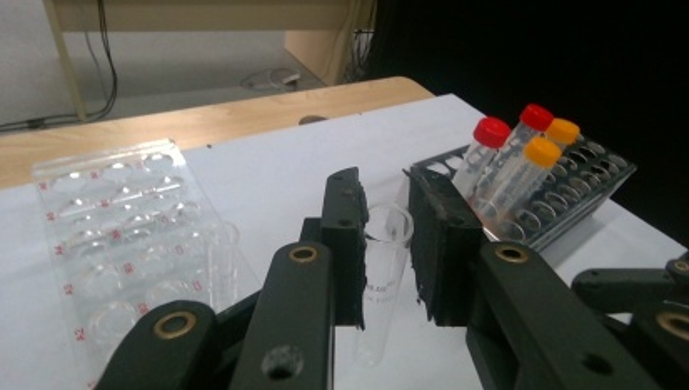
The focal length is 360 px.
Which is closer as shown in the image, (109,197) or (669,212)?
(109,197)

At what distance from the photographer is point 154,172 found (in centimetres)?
22.3

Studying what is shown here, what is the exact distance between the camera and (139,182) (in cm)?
21.5

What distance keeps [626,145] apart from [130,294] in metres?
1.04

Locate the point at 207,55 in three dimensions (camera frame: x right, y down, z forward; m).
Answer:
(-0.765, -0.780, 2.021)

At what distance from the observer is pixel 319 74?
79.63 inches

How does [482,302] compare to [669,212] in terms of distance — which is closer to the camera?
[482,302]

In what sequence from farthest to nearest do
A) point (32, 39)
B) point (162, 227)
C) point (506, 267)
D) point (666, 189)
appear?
point (32, 39)
point (666, 189)
point (162, 227)
point (506, 267)

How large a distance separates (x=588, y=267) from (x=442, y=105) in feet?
0.97

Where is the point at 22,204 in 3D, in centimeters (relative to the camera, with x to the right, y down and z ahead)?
(-24.0, 0.7, 27.0)

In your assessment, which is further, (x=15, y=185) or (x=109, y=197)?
(x=15, y=185)

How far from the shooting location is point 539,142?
9.29 inches

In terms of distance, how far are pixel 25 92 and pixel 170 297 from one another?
1809 mm

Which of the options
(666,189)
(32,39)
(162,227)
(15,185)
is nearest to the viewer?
(162,227)

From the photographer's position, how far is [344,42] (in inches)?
68.61

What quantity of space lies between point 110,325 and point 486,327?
156mm

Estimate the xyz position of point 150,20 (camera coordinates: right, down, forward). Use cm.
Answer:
(-68.9, -62.2, 128.3)

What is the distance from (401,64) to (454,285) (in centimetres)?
146.4

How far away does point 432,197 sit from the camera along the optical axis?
9.0 centimetres

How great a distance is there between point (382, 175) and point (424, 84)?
1.07 metres

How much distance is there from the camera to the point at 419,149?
1.444ft

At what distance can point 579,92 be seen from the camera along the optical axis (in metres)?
0.91

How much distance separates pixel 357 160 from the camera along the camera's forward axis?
397 mm
